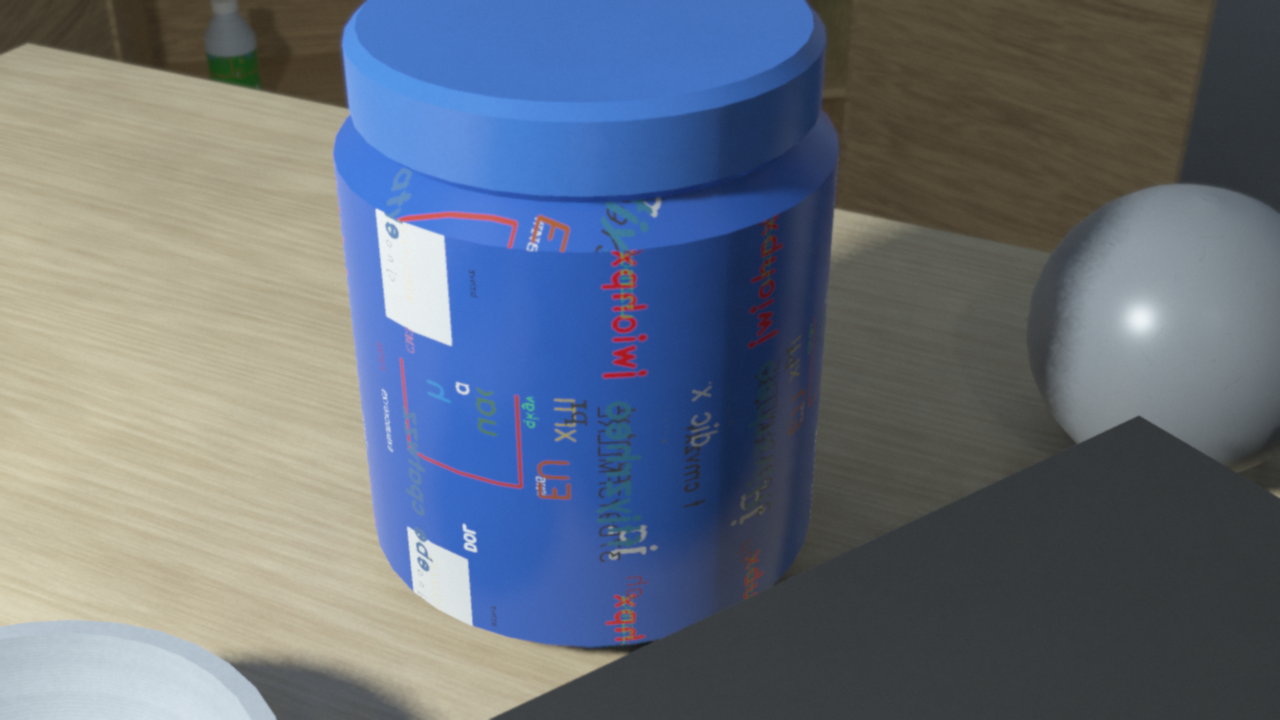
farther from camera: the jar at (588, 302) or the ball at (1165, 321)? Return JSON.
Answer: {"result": "ball"}
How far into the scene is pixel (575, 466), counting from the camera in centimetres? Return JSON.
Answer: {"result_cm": 23.1}
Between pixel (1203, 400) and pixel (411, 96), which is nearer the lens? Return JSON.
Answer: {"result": "pixel (411, 96)"}
